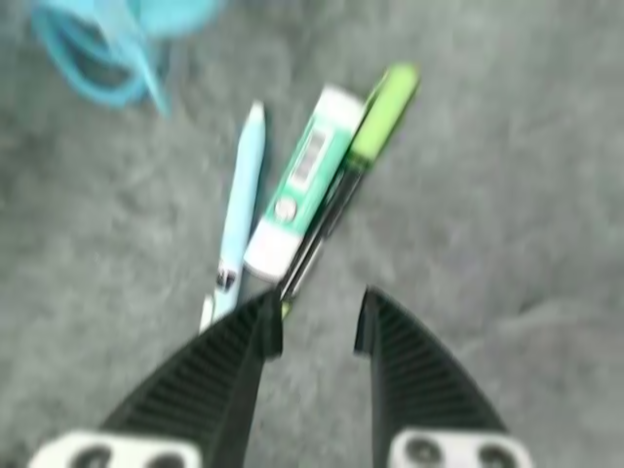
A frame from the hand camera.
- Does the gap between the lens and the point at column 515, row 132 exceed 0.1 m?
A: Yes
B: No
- A
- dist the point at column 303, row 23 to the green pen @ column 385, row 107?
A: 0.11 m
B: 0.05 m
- B
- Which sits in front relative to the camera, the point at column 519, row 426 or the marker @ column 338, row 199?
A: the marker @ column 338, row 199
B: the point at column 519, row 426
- A
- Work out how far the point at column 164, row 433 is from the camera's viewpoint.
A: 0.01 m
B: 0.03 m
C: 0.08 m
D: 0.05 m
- C
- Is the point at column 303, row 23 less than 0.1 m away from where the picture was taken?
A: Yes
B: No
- B
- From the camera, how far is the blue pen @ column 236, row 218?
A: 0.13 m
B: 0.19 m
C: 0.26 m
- B
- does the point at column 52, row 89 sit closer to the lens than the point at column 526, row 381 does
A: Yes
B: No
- A
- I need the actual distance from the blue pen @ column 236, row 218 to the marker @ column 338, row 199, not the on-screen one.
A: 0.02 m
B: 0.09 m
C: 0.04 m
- C
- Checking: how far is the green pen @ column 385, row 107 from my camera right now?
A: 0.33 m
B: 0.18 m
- B
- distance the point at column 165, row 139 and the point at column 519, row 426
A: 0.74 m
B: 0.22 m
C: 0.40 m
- B
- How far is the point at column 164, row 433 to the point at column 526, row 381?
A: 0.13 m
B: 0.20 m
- B
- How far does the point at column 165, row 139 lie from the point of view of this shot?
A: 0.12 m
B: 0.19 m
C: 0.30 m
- B
